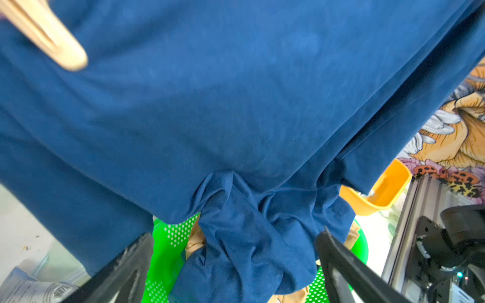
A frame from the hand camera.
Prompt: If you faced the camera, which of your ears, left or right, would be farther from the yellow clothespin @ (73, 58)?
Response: left

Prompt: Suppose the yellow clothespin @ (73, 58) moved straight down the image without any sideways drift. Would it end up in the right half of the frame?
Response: no

